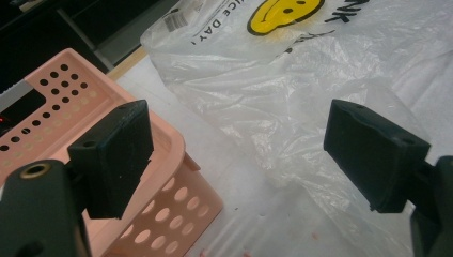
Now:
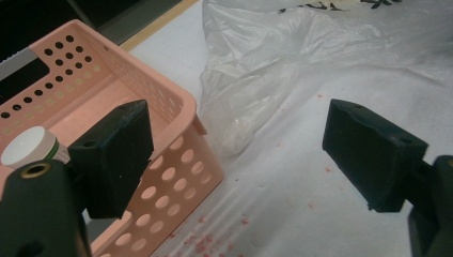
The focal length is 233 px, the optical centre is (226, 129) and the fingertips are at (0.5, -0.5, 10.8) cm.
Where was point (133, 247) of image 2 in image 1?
out of view
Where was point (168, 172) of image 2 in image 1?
[162, 213]
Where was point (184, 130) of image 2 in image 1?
[175, 170]
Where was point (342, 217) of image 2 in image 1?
[347, 249]
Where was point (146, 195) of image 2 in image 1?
[140, 239]
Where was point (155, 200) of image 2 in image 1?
[150, 243]
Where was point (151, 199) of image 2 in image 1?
[145, 243]
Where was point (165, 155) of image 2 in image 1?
[157, 199]
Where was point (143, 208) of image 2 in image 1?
[139, 251]
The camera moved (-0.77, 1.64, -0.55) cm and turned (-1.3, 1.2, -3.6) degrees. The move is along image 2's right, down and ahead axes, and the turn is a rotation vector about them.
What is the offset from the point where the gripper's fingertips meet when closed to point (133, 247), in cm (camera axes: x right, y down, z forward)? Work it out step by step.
Match in image 1: out of view, so can't triangulate
Depth ≈ 14.5 cm
Right of the camera ≈ -5.9 cm
Down from the camera ≈ 7.5 cm
Offset = (right, down, depth) − fingertips = (-5.9, 7.5, 14.5) − (0.5, -0.5, 10.8) = (-6.4, 8.0, 3.7) cm
Is that point where the fingertips would close? no
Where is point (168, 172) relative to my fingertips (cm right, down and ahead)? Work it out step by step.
Match in image 1: (162, 213)
Lens distortion: small
Corrected for the turn = (162, 213) rotated by (1.3, -1.2, 3.6) degrees = (152, 203)
Shift in y = 203 − 172 = 31 px
Pixels from centre = 203 − 129 = 74 px
Depth = (focal length × move down − pixels from centre × move ahead) / shift = (233 × 1.64 − 74 × (-0.55)) / 31 = (382.12 − (-40.7)) / 31 = 422.82 / 31 = 13.6 cm
Right of the camera = (x − centre x) × depth / focal length = (168 − 226) × 13.6 / 233 = -3.4 cm
Down from the camera = (y − centre y) × depth / focal length = (172 − 129) × 13.6 / 233 = 2.5 cm
Offset = (right, down, depth) − fingertips = (-3.4, 2.5, 13.6) − (0.5, -0.5, 10.8) = (-3.9, 3.0, 2.8) cm
Is that point where the fingertips would close? no
